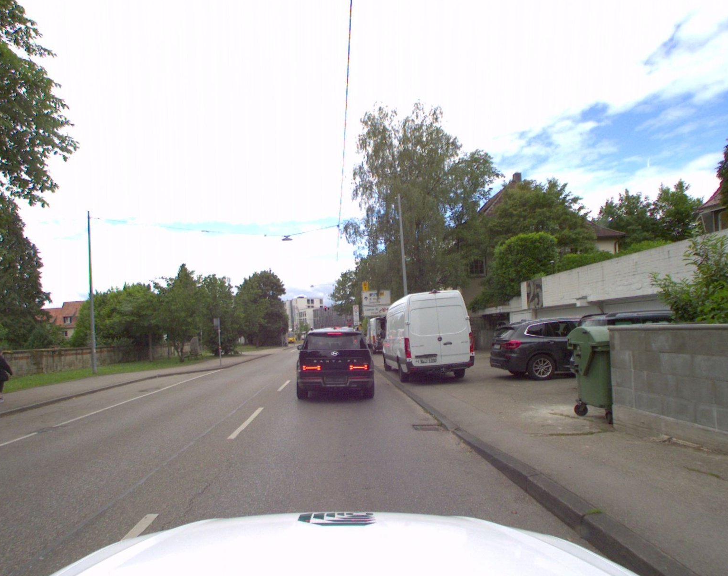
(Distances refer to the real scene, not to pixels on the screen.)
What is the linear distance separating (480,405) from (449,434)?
2.33 metres

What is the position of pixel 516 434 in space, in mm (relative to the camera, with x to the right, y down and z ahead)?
(2145, 2064, 6555)

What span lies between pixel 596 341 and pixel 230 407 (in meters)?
7.16

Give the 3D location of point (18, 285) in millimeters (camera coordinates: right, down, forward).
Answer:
(-39856, -292, 50483)

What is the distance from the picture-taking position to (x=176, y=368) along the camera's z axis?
85.1ft

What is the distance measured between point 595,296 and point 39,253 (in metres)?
60.4

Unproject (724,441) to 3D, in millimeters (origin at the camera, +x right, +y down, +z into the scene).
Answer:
(3631, 1556, 4829)

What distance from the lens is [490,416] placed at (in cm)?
789

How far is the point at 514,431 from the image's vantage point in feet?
22.2

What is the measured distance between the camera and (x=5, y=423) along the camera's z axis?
9677 millimetres

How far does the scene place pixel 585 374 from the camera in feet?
23.9

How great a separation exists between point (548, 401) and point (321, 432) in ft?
15.1

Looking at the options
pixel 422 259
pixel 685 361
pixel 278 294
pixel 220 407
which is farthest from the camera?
pixel 278 294

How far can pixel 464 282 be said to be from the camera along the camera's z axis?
99.8 feet

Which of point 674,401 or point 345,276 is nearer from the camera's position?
point 674,401

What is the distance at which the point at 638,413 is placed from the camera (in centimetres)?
612

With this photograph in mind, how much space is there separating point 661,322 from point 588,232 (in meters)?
26.3

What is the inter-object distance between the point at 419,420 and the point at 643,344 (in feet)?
12.1

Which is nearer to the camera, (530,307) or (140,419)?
(140,419)

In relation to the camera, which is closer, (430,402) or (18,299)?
(430,402)

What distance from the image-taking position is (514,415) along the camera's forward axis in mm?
7855

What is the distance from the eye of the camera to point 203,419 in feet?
27.2

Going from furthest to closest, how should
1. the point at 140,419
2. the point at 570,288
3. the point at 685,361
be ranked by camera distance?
the point at 570,288
the point at 140,419
the point at 685,361
